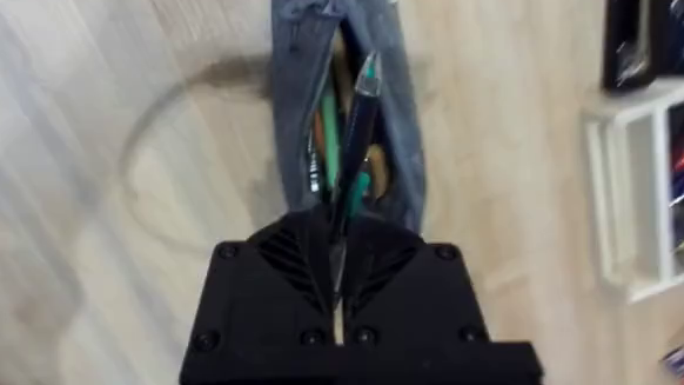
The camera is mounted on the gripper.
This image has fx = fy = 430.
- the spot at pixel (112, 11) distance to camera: 30 cm
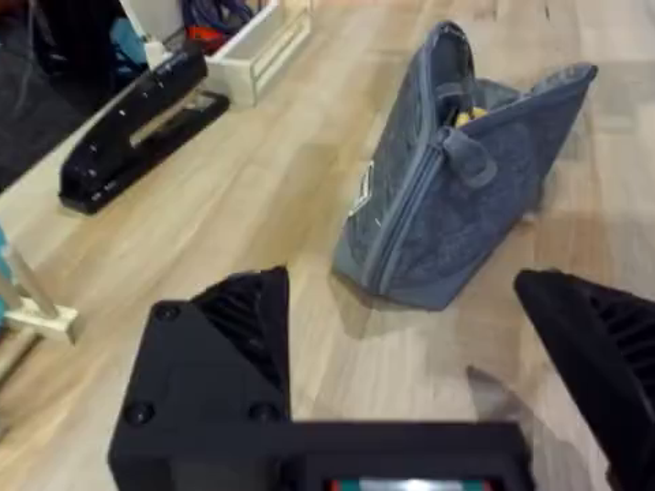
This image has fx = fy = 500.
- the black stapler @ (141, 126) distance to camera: 40 cm
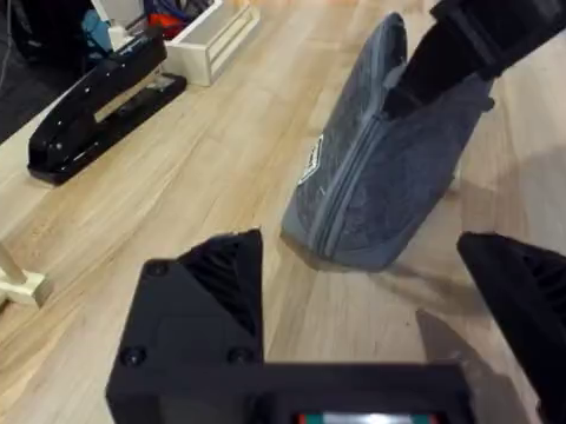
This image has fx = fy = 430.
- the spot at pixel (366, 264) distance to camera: 28 cm
